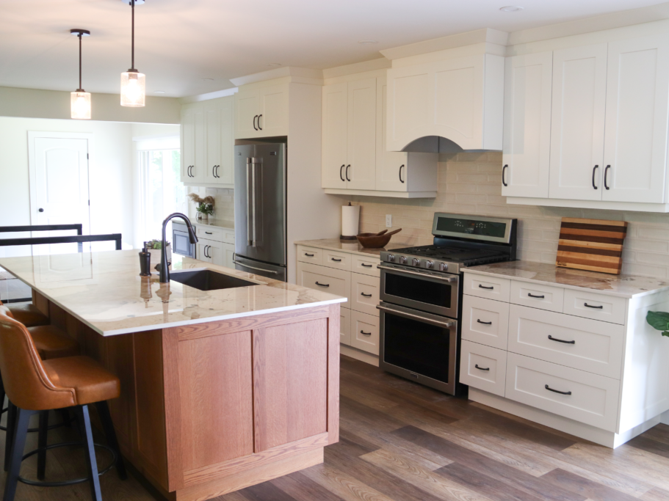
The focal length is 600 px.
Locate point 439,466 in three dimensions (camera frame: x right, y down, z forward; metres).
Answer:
(0.53, 1.09, 2.99)

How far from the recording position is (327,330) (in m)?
2.89

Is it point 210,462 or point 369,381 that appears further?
point 369,381

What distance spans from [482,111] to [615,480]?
2187 millimetres

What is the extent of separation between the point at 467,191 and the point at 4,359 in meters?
3.28

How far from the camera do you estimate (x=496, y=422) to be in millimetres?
3557

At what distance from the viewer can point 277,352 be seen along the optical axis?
2739 millimetres

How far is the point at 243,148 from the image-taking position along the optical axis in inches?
215

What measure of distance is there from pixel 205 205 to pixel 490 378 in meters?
4.57

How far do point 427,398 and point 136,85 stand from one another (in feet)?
8.52

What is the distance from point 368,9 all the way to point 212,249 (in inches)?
156

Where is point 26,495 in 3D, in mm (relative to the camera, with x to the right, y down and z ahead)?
(-1382, 1101, 2656)

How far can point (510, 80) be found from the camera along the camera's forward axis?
3778 mm

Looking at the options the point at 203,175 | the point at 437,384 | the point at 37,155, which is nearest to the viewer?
the point at 437,384

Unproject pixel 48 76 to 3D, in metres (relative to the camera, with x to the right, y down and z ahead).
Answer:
(-2.62, -1.60, 5.44)

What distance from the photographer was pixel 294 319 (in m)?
2.77

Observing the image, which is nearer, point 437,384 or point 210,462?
point 210,462

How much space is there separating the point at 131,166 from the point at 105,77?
400 cm

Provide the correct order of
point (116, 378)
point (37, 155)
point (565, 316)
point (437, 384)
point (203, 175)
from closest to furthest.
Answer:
point (116, 378), point (565, 316), point (437, 384), point (203, 175), point (37, 155)

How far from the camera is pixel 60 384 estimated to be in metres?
2.40

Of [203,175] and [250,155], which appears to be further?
[203,175]

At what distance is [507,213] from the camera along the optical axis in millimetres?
4241

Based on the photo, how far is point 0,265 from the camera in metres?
3.92
